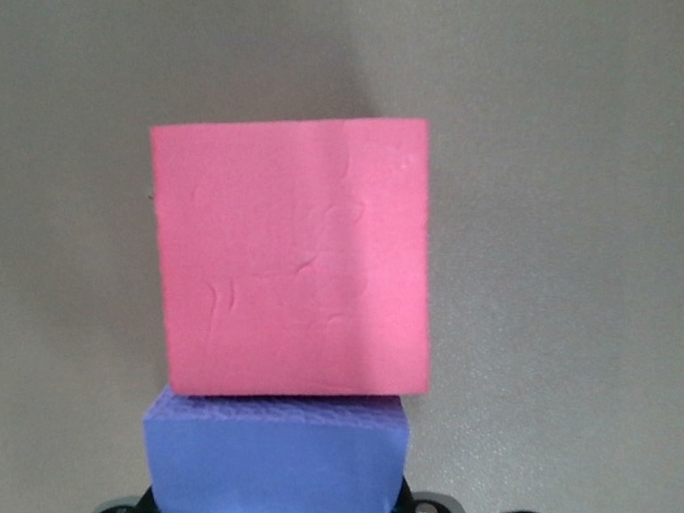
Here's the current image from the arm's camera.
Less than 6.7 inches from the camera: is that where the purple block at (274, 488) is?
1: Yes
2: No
1
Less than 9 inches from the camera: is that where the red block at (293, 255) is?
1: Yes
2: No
1
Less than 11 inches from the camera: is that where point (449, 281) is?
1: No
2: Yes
2
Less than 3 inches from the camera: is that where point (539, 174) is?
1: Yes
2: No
2
